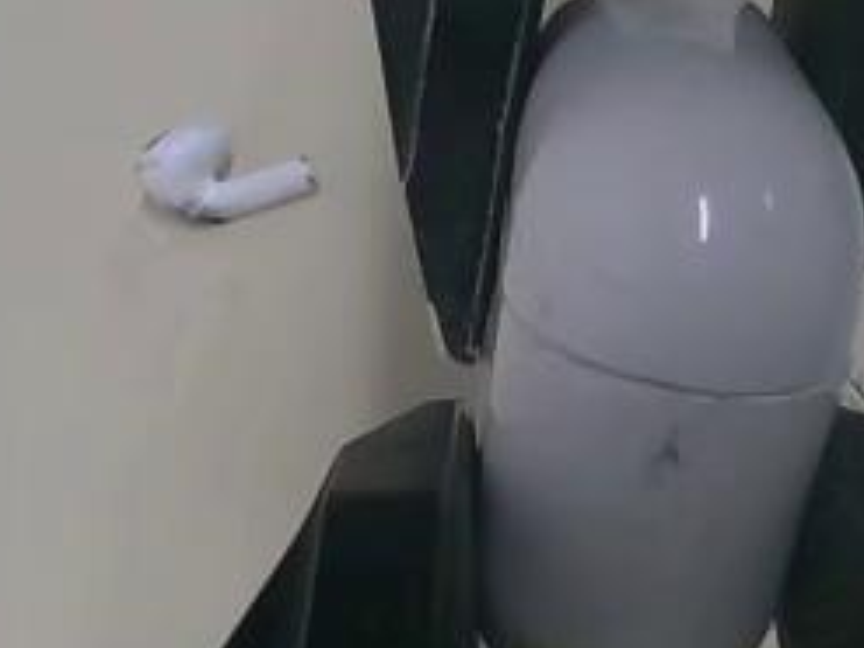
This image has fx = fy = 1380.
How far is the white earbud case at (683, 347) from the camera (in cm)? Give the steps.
Actual span ≈ 2.0 cm
Endpoints: (496, 318), (849, 374)
Span in the image = √((849 − 496)² + (374 − 318)²) = 357 px
Depth = focal length × actual span / span in the image = 1380 × 2.0 / 357 = 7.7 cm
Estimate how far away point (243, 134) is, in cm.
24.9
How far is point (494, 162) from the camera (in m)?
0.091
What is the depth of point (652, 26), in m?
0.087
